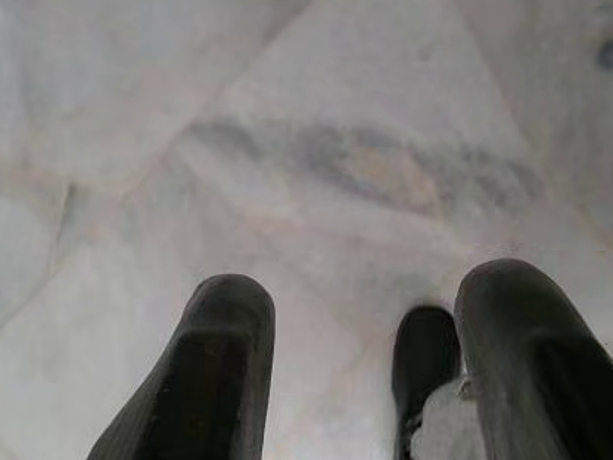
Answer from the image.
Prompt: Estimate the camera's range to the pale tiled floor at (74, 84). Answer in cm. Tell me briefly.
Response: 68.9 cm.

Prompt: Distance, the pale tiled floor at (74, 84) to the point at (316, 342)? Answer in cm. Answer in a sentence.
Response: I get 39.4 cm.

Prompt: What's the camera depth reading for the point at (344, 179)? Answer in cm. Answer in a sentence.
Response: It's 65.3 cm away.

Prompt: distance between the point at (18, 238) and the point at (453, 236)? Answer in cm. Tell me briefly.
Response: approx 48.6 cm

